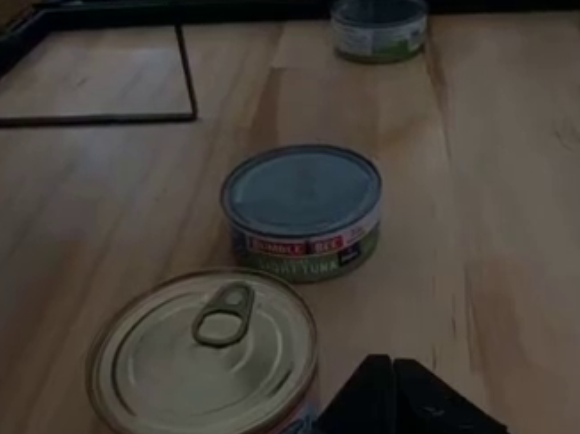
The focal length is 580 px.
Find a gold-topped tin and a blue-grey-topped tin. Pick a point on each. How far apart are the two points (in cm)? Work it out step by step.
Gold-topped tin: pixel (203, 363), depth ≈ 21.4 cm
Blue-grey-topped tin: pixel (301, 203), depth ≈ 29.7 cm
Offset in the image plane ≈ 7.7 cm
Depth offset = 29.7 − 21.4 = 8.3 cm
Distance = √(offset in the image plane² + depth offset²) = √(7.7² + 8.3²) = 11.3 cm
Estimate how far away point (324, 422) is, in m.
0.078
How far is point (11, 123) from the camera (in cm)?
44.7
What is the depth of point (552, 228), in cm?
32.2
